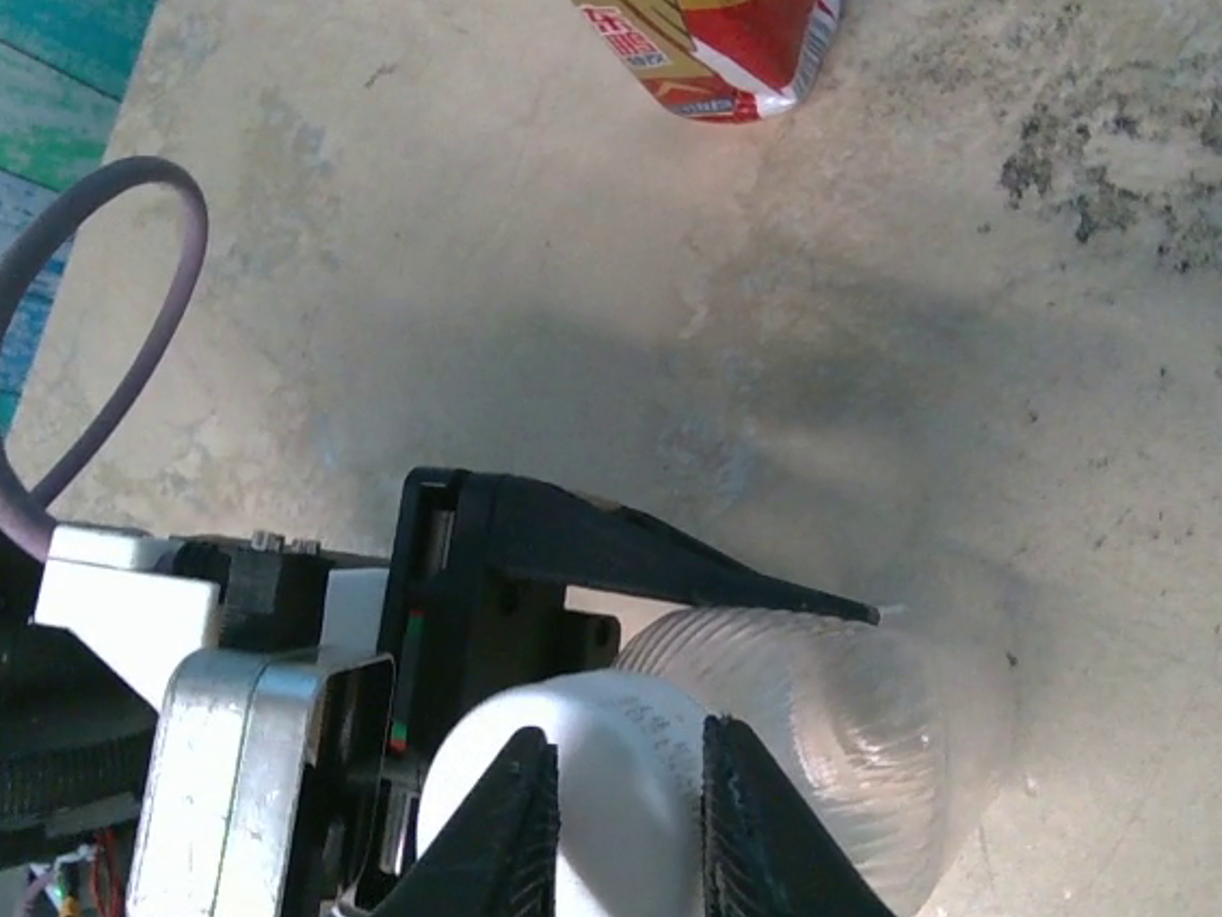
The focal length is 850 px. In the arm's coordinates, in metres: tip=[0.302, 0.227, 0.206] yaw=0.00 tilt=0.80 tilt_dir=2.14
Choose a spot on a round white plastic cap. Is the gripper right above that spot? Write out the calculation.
Round white plastic cap: at (630, 896)
Spot straight below the gripper: (632, 768)
Offset right in the image ≈ 0.000 m
Offset up in the image ≈ -0.013 m
Image right, in the arm's axes = (cos(yaw), sin(yaw)) = (cos(0.00), sin(0.00)) = (1.000, 0.000)
Image up, in the arm's axes = (-sin(yaw), cos(yaw)) = (0.000, 1.000)
Move = offset right * image right + offset up * image up = 0.000 * (1.000, 0.000) + (-0.013) * (0.000, 1.000) = (0.000, -0.013) m
Target = tip + move = (0.302, 0.227) + (0.000, -0.013) = (0.302, 0.214) m
Length of the move = sqrt(0.000^2 + (-0.013)^2) = 0.013 m
Lined up (within 0.02 m)? 0.013 < 0.02, so yes
